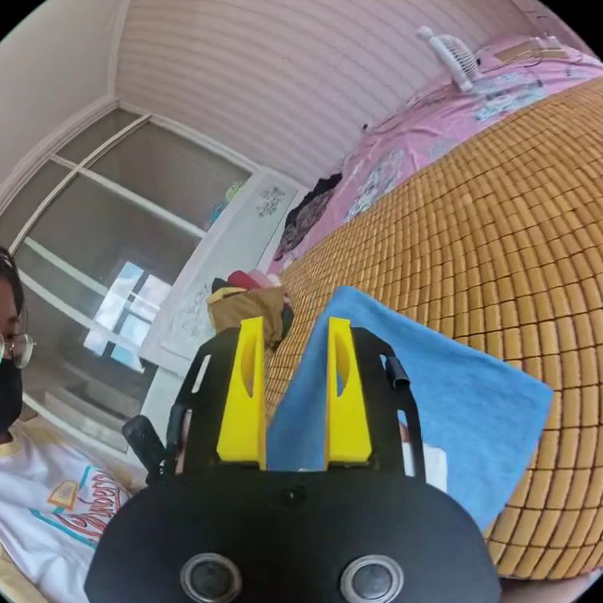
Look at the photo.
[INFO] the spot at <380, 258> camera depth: 592 mm.
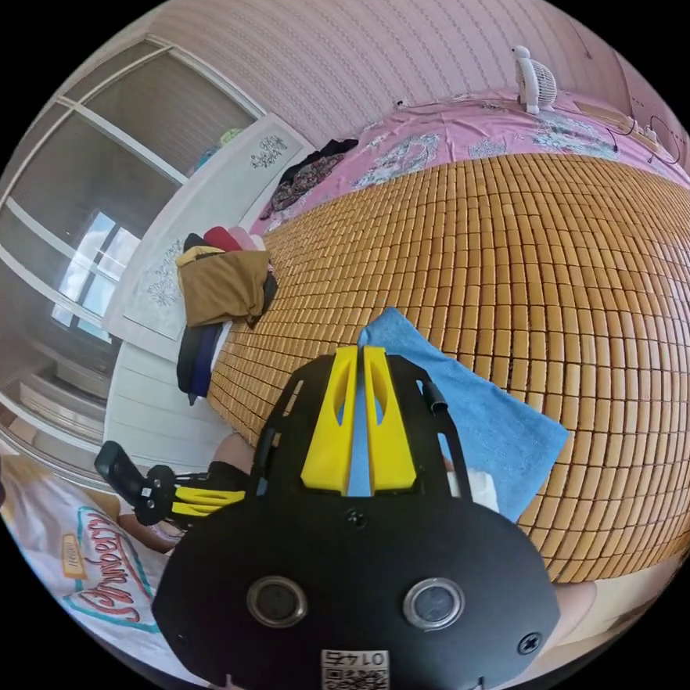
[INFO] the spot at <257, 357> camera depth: 633 mm.
